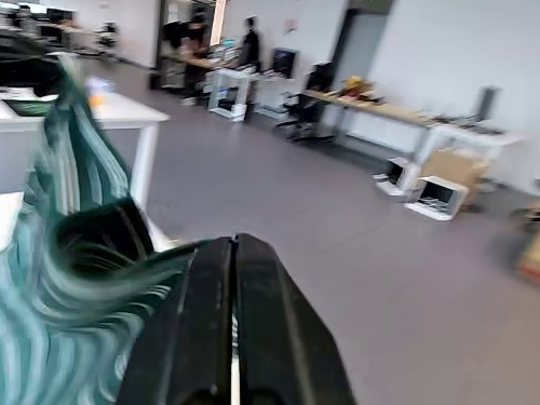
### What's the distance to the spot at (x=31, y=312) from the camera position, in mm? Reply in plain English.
Relative to the camera, the spot at (x=31, y=312) sits at a depth of 242mm.

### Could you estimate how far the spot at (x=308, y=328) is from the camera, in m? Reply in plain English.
Along the camera's viewing axis, the spot at (x=308, y=328) is 0.06m out.

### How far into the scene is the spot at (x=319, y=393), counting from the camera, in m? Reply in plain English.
Along the camera's viewing axis, the spot at (x=319, y=393) is 0.05m out.

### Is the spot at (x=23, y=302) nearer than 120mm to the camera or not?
no

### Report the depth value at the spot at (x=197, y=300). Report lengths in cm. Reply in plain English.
In camera coordinates, the spot at (x=197, y=300) has a depth of 7cm.

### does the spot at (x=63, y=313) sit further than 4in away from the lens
yes

